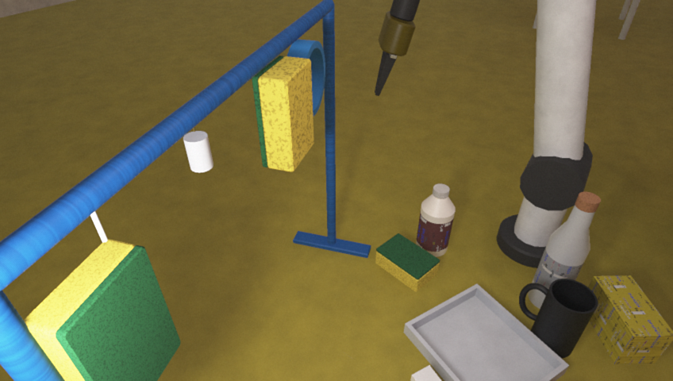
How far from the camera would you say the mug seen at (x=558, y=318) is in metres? 0.637 meters
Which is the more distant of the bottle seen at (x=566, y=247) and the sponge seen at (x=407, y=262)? the sponge
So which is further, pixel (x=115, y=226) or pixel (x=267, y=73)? pixel (x=115, y=226)
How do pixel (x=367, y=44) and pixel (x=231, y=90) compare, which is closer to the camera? pixel (x=231, y=90)
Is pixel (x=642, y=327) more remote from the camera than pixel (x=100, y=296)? yes
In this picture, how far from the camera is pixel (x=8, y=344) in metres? 0.205 meters
